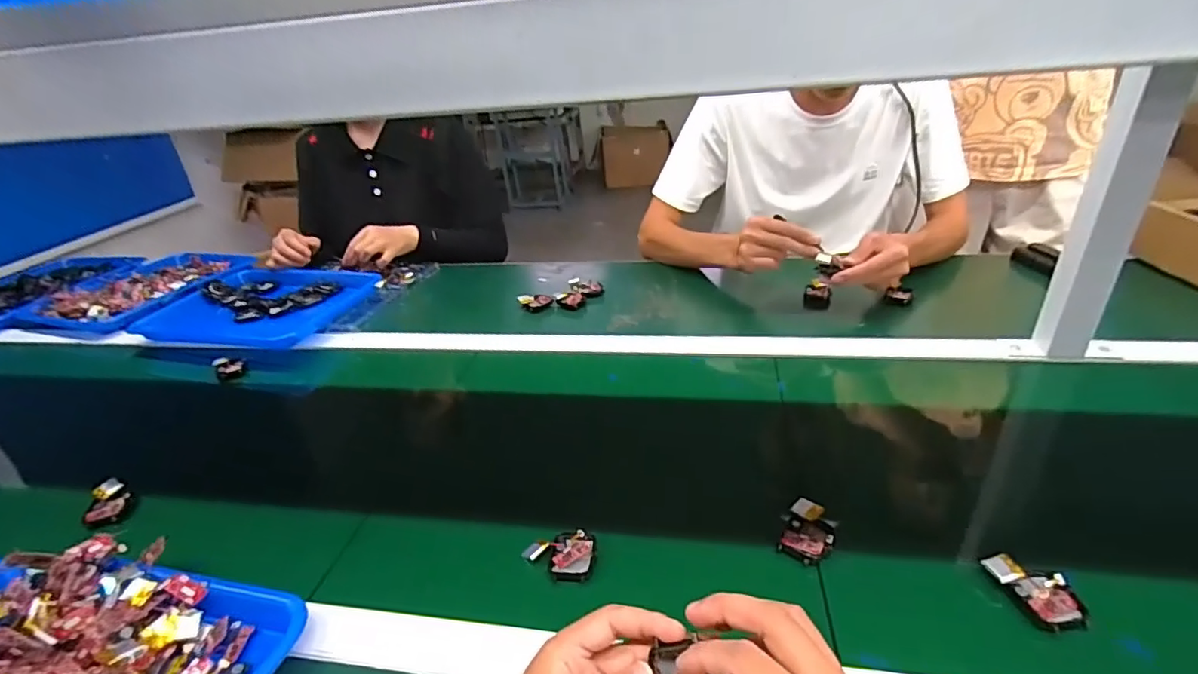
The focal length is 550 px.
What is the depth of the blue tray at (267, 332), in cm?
91.6
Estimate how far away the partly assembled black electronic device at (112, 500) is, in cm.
57.1
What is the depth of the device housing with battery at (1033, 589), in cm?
40.5
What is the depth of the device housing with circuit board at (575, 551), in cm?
46.7
